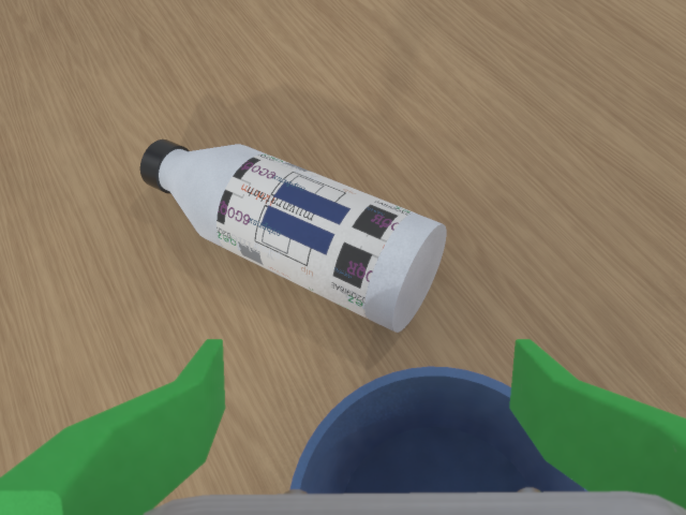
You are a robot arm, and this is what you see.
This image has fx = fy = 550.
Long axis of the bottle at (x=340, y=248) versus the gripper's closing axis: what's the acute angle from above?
31 deg
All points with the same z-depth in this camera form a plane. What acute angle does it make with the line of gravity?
60 deg
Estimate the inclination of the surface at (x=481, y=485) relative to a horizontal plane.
0 deg
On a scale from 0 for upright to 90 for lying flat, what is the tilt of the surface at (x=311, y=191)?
76 deg
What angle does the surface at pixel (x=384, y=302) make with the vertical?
32 deg
